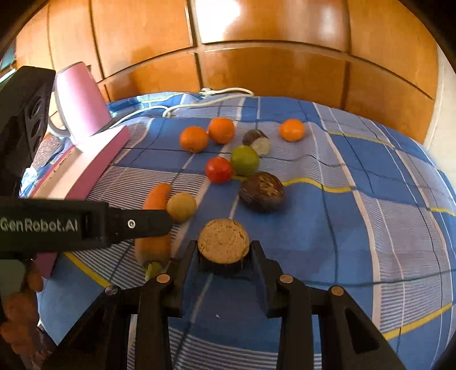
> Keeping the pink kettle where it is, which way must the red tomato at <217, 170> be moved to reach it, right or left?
left
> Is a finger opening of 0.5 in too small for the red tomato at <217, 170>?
yes
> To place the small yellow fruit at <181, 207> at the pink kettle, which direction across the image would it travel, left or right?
left
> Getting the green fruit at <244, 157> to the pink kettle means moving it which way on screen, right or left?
left
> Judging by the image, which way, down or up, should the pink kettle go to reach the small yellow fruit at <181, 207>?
down
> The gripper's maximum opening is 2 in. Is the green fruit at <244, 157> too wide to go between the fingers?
no
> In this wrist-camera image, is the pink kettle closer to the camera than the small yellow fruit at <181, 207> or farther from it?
farther
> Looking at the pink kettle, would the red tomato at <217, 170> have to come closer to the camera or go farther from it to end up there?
farther
